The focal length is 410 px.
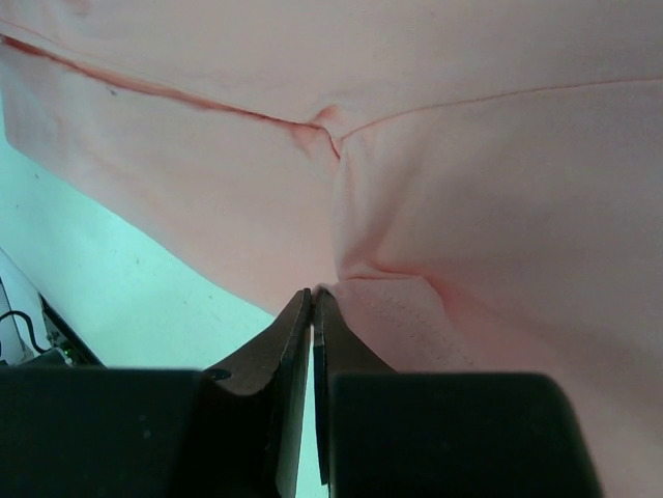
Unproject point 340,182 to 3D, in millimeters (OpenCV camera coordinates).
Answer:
(3, -30, 168)

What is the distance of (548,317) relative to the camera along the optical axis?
0.134 metres

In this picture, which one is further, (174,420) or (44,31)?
(44,31)

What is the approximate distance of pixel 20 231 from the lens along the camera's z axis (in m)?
0.545

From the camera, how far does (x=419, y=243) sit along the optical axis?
152 millimetres

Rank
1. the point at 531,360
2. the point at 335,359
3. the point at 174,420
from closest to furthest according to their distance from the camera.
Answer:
1. the point at 174,420
2. the point at 335,359
3. the point at 531,360

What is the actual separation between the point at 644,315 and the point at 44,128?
0.433 metres

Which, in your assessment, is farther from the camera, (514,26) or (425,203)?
(425,203)

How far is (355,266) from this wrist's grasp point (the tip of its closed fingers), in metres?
0.028

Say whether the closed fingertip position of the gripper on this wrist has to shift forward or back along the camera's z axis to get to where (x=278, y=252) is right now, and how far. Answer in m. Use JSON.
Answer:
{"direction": "forward", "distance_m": 0.061}

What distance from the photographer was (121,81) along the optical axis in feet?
0.851

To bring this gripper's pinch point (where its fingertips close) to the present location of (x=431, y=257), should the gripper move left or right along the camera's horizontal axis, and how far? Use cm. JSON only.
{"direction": "right", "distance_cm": 4.3}

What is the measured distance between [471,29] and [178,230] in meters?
0.208

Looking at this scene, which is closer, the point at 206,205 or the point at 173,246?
the point at 206,205

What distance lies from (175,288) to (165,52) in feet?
0.534

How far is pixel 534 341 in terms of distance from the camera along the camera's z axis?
140 mm

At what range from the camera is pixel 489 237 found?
138 millimetres

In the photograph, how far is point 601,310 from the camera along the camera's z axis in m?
0.124

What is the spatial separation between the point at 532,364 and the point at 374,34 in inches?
5.09

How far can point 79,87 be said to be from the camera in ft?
0.965

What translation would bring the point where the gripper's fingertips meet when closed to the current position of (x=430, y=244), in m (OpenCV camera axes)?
(0.043, -0.021, 0.000)

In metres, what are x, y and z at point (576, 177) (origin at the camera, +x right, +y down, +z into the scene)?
(0.072, -0.023, 0.118)

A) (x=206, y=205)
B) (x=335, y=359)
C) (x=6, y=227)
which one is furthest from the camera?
(x=6, y=227)

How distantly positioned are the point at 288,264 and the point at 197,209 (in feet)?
0.249

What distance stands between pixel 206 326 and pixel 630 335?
250mm

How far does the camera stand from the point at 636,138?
107mm

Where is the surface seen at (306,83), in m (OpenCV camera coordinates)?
(-0.011, -0.070, 0.166)
